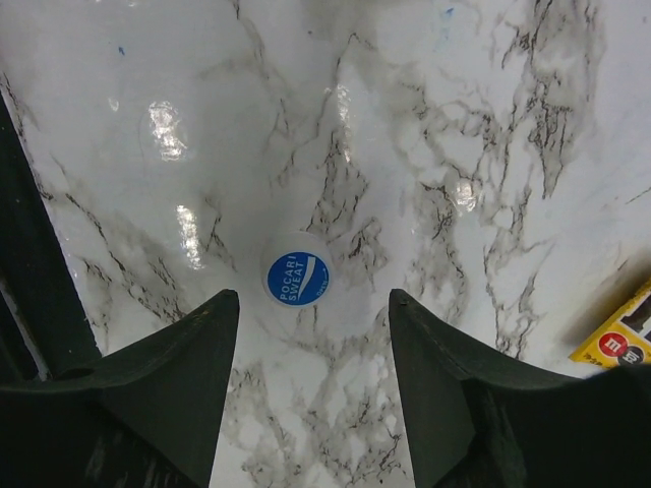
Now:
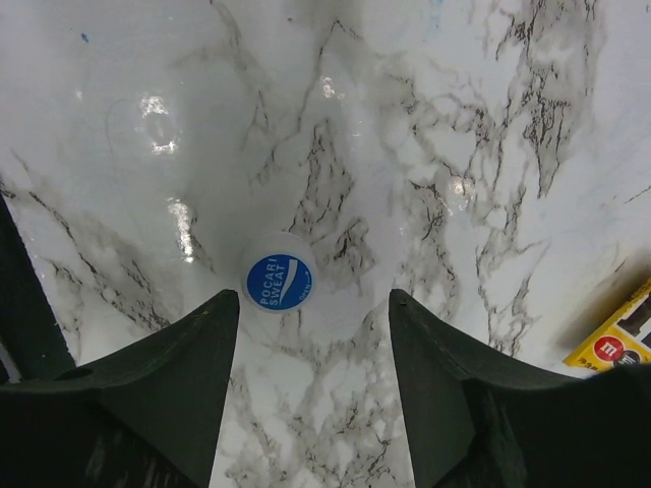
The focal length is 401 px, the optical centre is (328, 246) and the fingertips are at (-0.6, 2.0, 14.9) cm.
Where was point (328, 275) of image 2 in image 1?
[343, 273]
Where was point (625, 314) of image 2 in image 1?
[628, 311]
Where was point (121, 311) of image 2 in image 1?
[147, 307]
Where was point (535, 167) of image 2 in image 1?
[540, 169]
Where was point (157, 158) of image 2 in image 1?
[184, 161]
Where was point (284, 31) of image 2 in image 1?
[304, 42]
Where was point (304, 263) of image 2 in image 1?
[322, 261]
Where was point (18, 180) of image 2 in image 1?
[56, 182]
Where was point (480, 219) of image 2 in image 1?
[488, 219]
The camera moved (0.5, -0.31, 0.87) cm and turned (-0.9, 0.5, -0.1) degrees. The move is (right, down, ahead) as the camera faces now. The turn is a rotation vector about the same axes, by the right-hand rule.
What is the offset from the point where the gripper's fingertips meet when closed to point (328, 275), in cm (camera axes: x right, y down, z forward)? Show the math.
Match in image 1: (343, 273)
Lens distortion: small
With the camera's turn undone = (343, 273) rotated by (0.9, -0.5, 0.1) degrees = (339, 267)
Disparity in x = 339 − 328 = 11 px
Pixels from centre = 339 − 328 = 11 px
Depth = (focal length × move right − pixels from centre × move ahead) ÷ disparity = (401 × 0.5 − 11 × 0.87) ÷ 11 = (200.5 − 9.57) ÷ 11 = 190.93 ÷ 11 = 17.4 cm
Right of the camera = (x − centre x) × depth ÷ focal length = (328 − 328) × 17.4 ÷ 401 = 0.0 cm
Down from the camera = (y − centre y) × depth ÷ focal length = (275 − 246) × 17.4 ÷ 401 = 1.3 cm
From the fingertips = (right, down, depth) − fingertips = (0.0, 1.3, 17.4) − (-0.6, 2.0, 14.9) = (0.6, -0.7, 2.5) cm
Is that point where the fingertips would close? no
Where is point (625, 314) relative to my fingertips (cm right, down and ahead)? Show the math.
Match in image 1: (628, 311)
Lens distortion: small
With the camera's turn undone = (628, 311) rotated by (0.9, -0.5, 0.1) degrees = (622, 305)
Disparity in y = 305 − 314 = -9 px, too small to triangulate
Estimated depth ≈ 19.3 cm
Right of the camera ≈ 14.5 cm
Down from the camera ≈ 3.4 cm
From the fingertips = (right, down, depth) − fingertips = (14.5, 3.4, 19.3) − (-0.6, 2.0, 14.9) = (15.1, 1.4, 4.4) cm
Is that point where the fingertips would close? no
